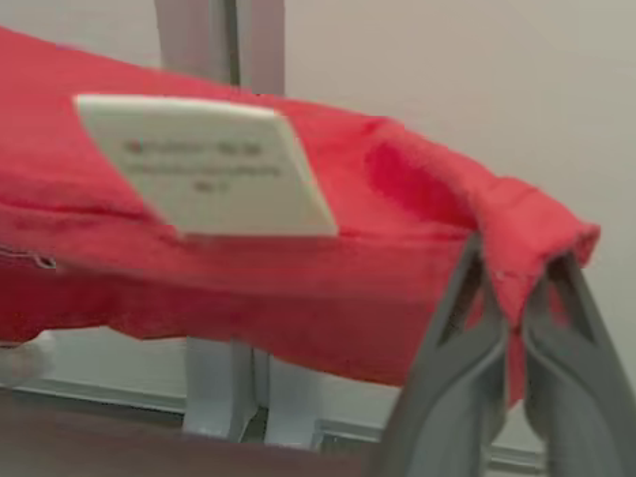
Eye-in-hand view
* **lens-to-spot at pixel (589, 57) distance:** 15 in.
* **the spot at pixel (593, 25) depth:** 14 in.
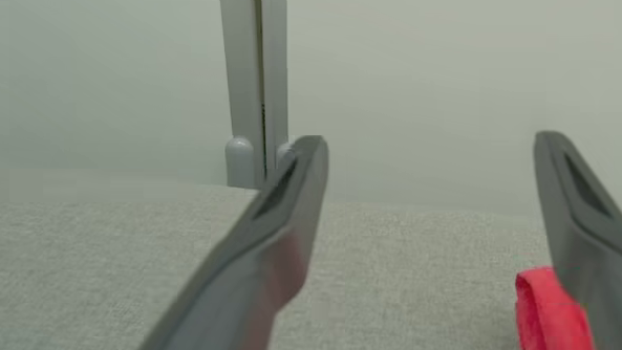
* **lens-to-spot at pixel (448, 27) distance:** 23 in.
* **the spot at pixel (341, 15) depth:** 24 in.
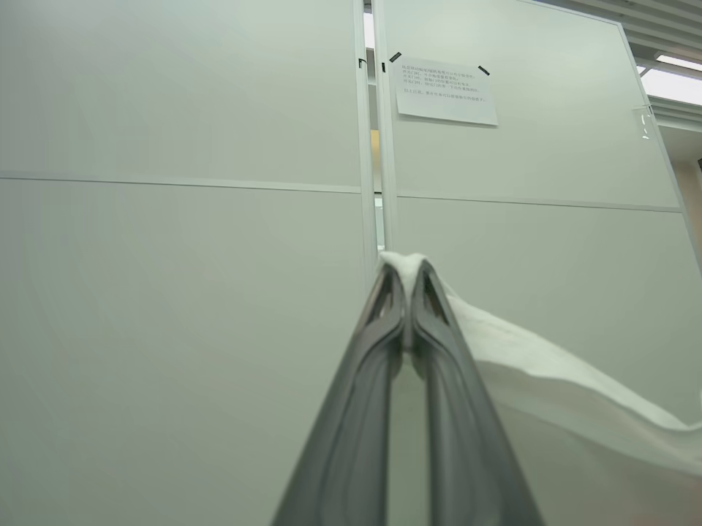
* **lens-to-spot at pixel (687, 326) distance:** 35 in.
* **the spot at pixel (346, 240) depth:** 32 in.
